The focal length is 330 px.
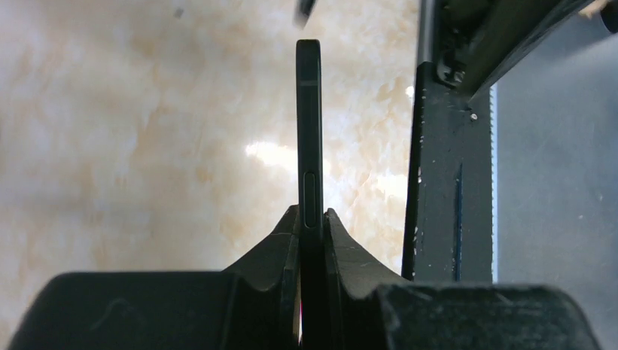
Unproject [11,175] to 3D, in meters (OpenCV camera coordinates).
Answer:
(-0.192, 0.000, 0.208)

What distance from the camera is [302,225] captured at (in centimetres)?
10.2

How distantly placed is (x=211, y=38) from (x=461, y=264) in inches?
13.52

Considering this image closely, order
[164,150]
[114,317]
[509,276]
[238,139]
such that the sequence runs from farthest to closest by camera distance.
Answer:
[509,276], [238,139], [164,150], [114,317]

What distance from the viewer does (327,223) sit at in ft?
0.392

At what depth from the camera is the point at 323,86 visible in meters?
0.326

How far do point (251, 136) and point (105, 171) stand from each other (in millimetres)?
114

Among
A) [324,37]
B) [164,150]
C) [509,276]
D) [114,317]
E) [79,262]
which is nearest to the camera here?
[114,317]

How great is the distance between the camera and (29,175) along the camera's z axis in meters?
0.212

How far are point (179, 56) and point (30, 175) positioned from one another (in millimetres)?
137

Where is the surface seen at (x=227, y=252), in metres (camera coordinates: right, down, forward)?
(-0.065, 0.061, 0.259)

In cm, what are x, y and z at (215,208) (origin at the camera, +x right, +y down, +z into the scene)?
(-7.5, 2.7, 26.0)

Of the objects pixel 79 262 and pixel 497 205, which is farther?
pixel 497 205

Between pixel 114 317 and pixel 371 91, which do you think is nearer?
pixel 114 317

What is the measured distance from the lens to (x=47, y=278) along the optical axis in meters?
0.207

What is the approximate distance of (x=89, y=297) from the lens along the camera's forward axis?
3.3 cm

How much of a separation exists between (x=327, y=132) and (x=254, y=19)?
0.415 ft

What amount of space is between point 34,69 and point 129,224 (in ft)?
0.410

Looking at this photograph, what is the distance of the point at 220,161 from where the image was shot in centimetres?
26.9

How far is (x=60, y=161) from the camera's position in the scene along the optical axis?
22.1cm

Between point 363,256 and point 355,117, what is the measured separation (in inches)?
10.31

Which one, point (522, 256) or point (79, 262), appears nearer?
point (79, 262)

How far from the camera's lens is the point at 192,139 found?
10.31 inches
